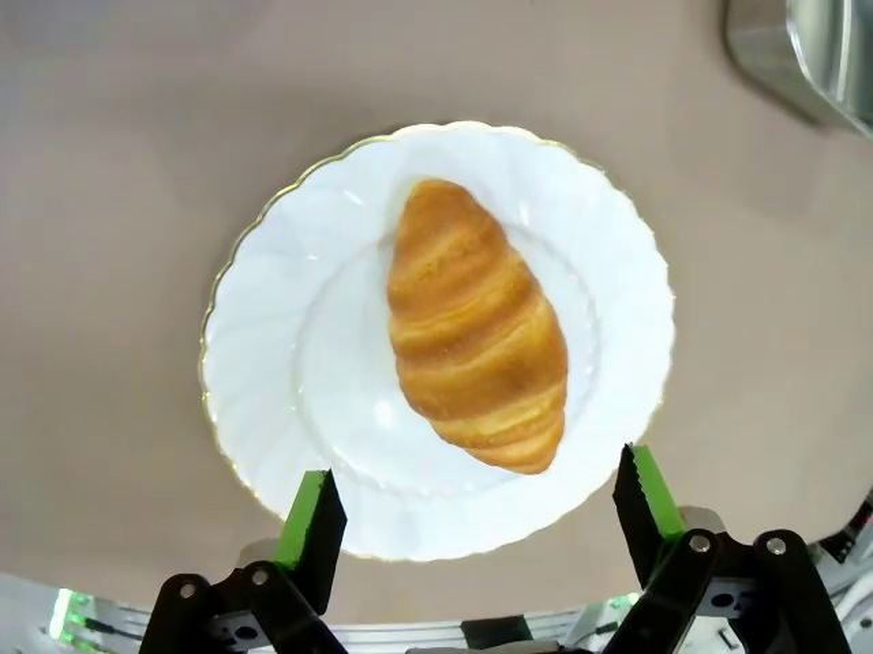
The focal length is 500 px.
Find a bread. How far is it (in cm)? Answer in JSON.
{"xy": [475, 327], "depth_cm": 17.4}
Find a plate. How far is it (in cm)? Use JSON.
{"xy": [273, 368], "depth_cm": 20.1}
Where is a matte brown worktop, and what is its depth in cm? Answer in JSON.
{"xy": [108, 135], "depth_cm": 15.6}
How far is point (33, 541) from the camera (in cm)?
22.3
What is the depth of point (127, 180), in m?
0.165
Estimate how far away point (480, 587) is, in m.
0.308
